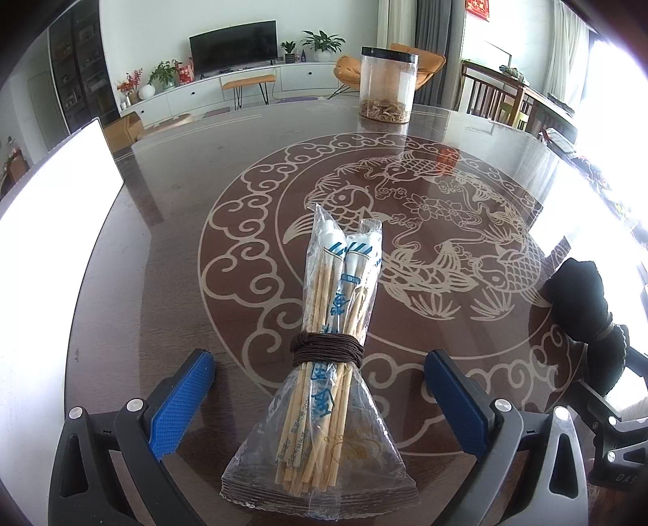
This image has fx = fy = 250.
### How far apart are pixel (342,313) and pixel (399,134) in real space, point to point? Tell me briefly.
As the crow flies, pixel (342,313) to pixel (399,134) is 29.3 centimetres.

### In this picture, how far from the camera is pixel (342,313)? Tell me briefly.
In camera coordinates, pixel (342,313) has a depth of 9.1 centimetres.

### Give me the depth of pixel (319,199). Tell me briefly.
The picture puts pixel (319,199) at a depth of 18.8 centimetres.

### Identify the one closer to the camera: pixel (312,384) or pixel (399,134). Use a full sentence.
In the comparison between pixel (312,384) and pixel (399,134), the closer to the camera is pixel (312,384).

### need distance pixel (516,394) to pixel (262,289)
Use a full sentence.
A straight line from pixel (516,394) to pixel (262,289) would be 16.2 centimetres long.

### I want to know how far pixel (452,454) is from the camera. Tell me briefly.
The distance between the lens and pixel (452,454) is 8.5 centimetres.

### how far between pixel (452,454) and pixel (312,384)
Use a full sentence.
The real-world distance between pixel (452,454) and pixel (312,384) is approximately 8.3 centimetres.

